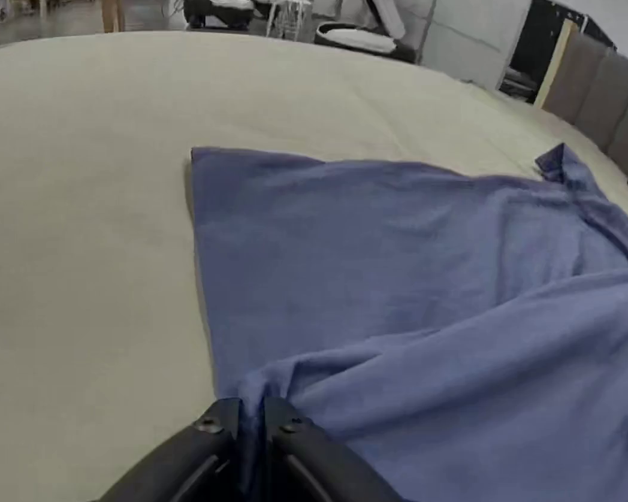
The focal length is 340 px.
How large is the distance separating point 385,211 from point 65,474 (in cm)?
24.4

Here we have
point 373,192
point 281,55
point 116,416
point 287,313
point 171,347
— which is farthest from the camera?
point 281,55

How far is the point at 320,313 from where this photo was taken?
17.8 cm

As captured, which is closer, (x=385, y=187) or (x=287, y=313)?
(x=287, y=313)

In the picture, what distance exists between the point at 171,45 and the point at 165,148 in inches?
16.46

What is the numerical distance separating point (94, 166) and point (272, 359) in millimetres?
185

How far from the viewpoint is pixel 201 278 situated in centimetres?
15.7

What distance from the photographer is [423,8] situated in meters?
2.72

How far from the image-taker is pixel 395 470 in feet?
0.42

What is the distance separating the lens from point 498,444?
0.14 m

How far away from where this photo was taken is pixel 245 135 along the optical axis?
279 mm

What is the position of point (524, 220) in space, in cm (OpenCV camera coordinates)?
(20.8, -2.9, 29.8)

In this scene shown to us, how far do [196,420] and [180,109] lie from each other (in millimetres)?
287

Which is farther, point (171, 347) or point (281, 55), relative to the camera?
point (281, 55)

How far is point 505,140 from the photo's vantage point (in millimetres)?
503

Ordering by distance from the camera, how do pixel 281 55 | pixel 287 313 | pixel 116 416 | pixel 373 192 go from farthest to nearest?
pixel 281 55 > pixel 373 192 > pixel 287 313 > pixel 116 416

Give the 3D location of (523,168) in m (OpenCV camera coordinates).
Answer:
(0.299, -0.114, 0.421)

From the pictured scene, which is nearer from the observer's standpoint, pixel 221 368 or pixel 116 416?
pixel 116 416

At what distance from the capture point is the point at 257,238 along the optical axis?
0.662 ft

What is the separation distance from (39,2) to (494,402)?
6.98m

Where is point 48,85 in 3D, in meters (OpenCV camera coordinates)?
(-0.326, -0.218, 0.306)

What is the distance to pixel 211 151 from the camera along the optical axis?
0.749ft

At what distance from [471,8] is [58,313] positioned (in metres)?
3.36
